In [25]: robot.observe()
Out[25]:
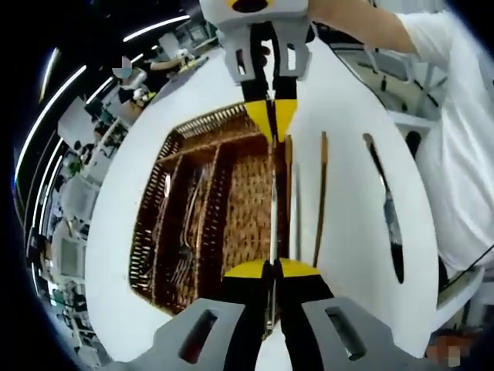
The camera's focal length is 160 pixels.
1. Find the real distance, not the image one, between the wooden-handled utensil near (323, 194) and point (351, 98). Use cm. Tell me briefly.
roughly 23.0 centimetres
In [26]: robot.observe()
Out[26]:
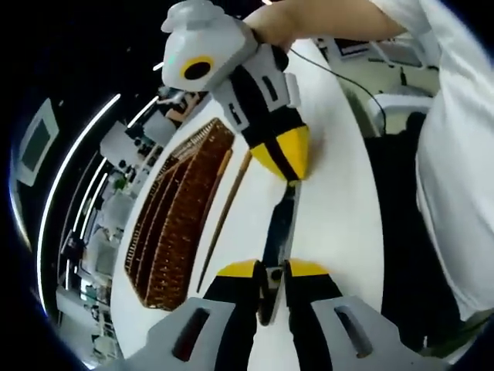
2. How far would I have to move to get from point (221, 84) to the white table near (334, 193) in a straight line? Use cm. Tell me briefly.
Estimated: 15.2 centimetres.
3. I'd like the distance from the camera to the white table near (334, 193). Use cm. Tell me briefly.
Estimated at 13.1 centimetres.
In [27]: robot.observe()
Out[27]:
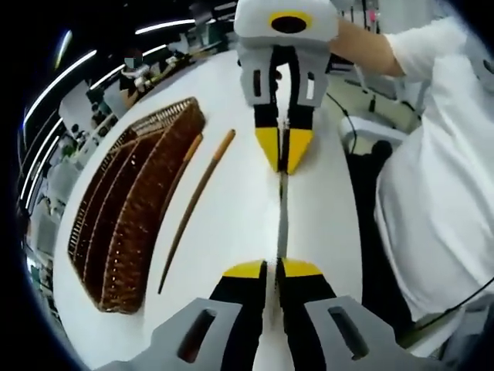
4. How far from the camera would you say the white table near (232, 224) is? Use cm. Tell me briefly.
Close to 14.7 centimetres.
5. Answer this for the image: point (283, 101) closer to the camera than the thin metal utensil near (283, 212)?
No.
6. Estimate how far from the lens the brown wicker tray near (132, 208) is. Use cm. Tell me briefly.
Somewhere near 12.8 centimetres.
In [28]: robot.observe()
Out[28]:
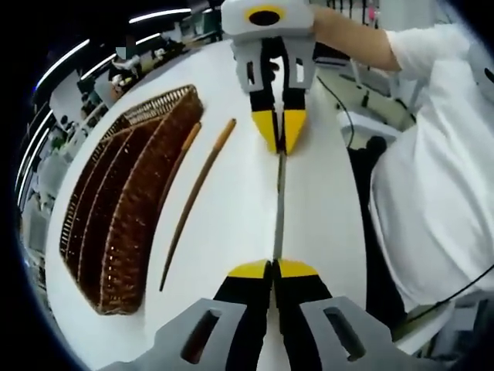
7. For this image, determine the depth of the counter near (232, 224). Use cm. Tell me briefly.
It's about 14.1 centimetres away.
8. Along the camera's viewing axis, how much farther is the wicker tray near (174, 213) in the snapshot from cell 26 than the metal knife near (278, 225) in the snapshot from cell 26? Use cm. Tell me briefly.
Just about 4.4 centimetres.
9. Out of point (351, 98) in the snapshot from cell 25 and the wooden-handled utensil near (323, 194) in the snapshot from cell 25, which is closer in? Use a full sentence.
The wooden-handled utensil near (323, 194) in the snapshot from cell 25 is in front.
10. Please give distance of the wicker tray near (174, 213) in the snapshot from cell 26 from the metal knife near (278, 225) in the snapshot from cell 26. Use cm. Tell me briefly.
That's roughly 13.7 centimetres.
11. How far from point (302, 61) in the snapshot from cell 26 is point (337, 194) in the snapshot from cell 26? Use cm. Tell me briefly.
roughly 48.5 centimetres
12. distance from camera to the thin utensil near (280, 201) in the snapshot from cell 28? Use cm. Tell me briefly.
Approximately 14.8 centimetres.
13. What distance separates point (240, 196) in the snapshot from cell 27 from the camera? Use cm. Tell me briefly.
Approximately 16.3 centimetres.
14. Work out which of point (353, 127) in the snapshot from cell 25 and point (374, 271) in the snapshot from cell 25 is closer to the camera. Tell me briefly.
Point (374, 271) in the snapshot from cell 25 is closer.
